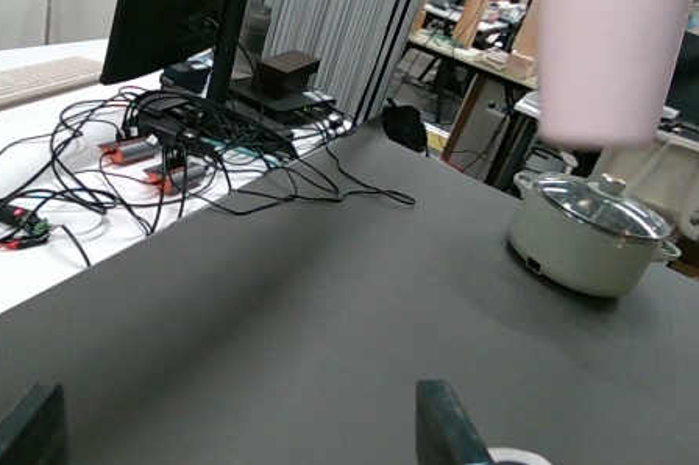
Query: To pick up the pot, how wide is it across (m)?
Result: 0.293 metres
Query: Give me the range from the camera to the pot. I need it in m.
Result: 1.000 metres
